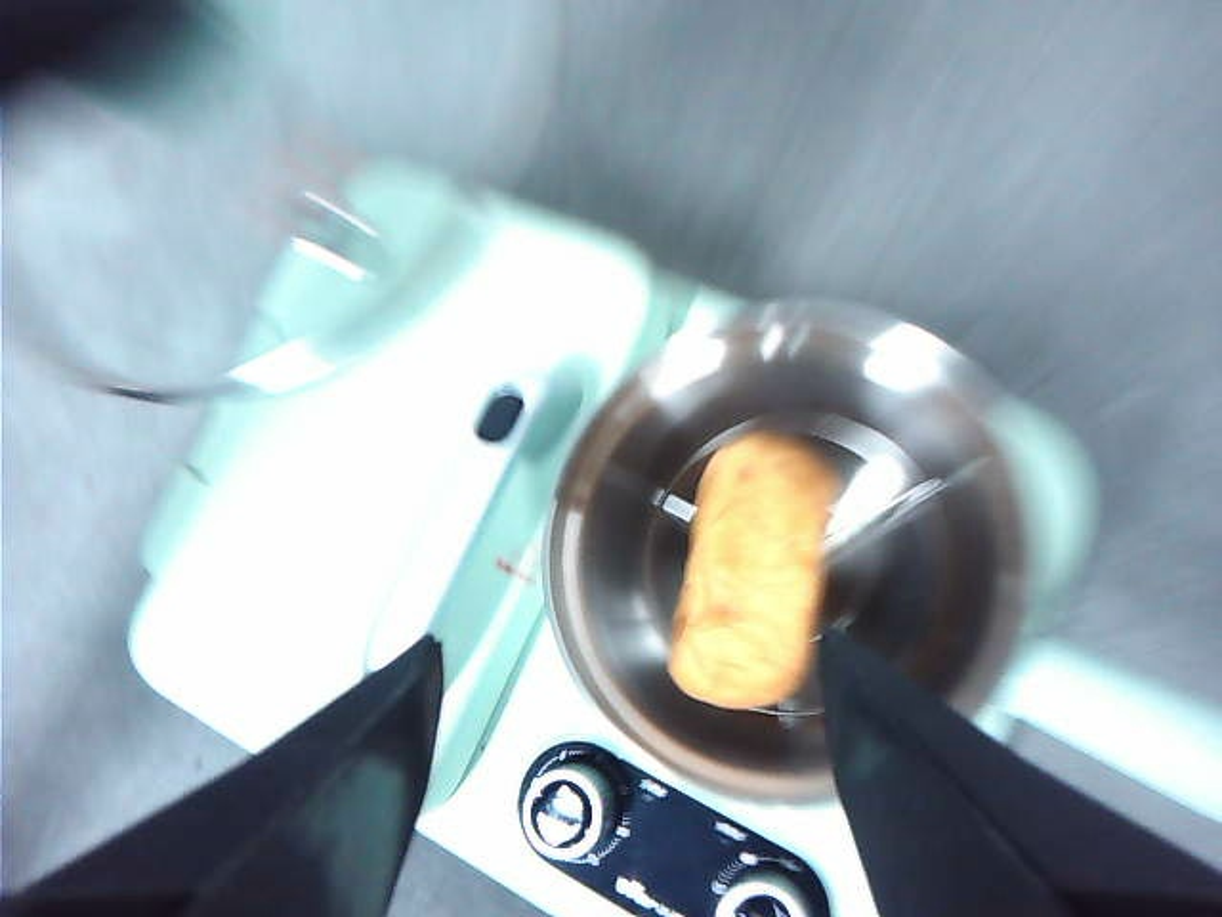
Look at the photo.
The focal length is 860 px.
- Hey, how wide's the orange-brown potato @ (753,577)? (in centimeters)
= 4.3
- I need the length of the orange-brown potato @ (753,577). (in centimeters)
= 9.0
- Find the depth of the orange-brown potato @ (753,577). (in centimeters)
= 26.8
